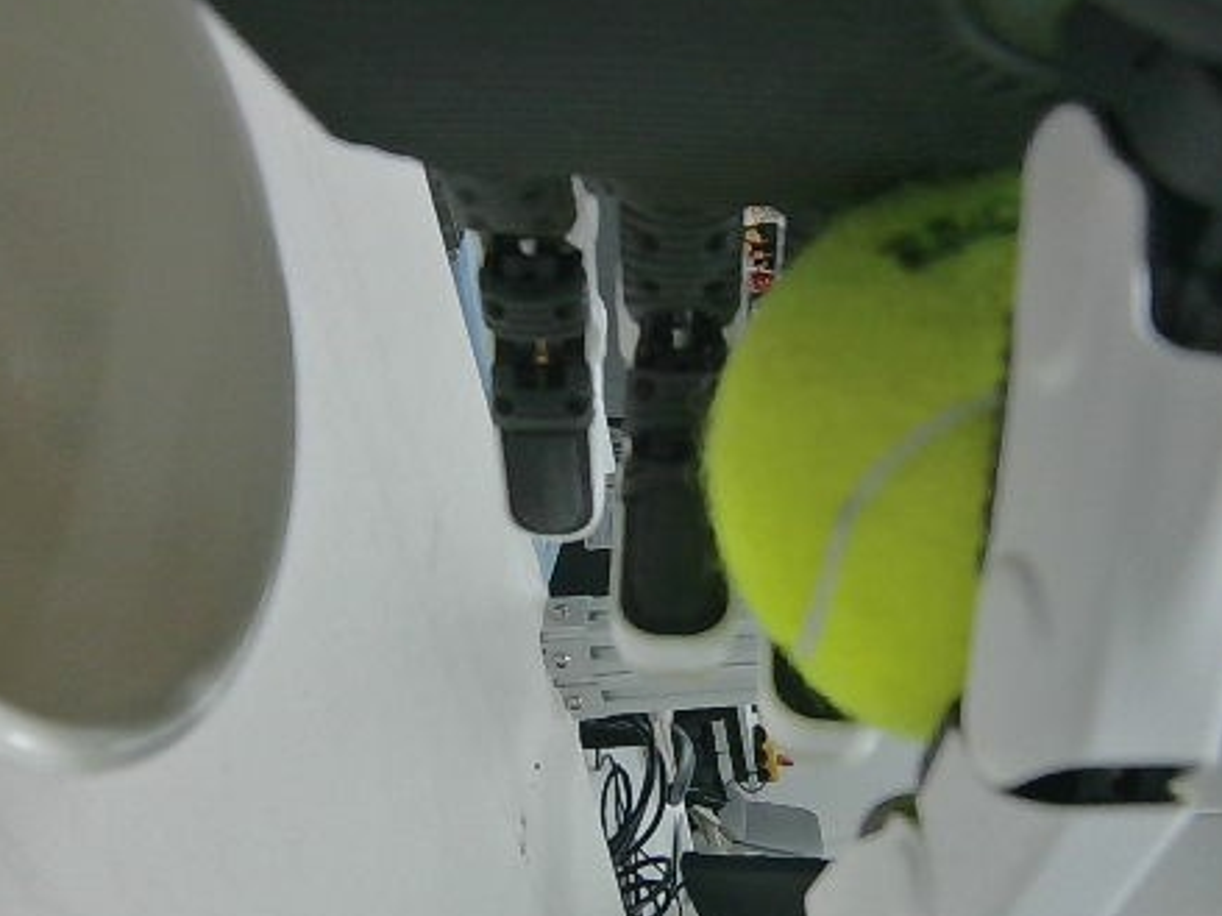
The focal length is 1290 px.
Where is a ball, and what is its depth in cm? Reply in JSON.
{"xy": [892, 494], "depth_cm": 9.7}
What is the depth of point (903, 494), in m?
0.097
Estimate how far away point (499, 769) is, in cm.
59.4
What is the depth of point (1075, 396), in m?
0.075
